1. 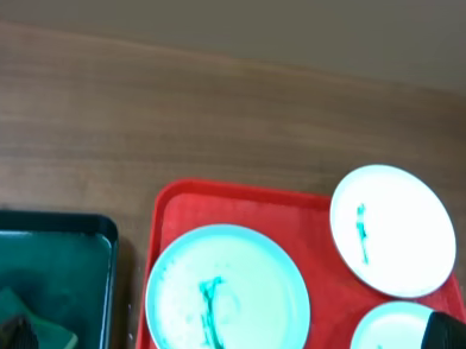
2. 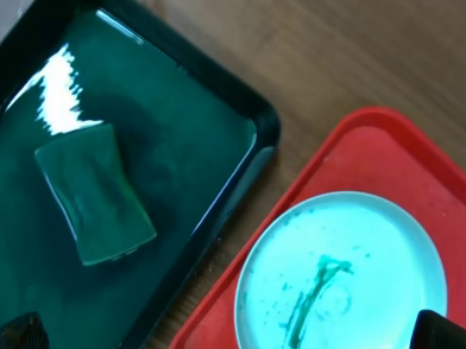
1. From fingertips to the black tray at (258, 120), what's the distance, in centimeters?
23.0
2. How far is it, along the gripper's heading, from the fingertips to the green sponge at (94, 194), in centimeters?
17.0
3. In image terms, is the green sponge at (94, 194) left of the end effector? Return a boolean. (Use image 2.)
True
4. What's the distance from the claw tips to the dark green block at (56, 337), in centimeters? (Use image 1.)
33.3
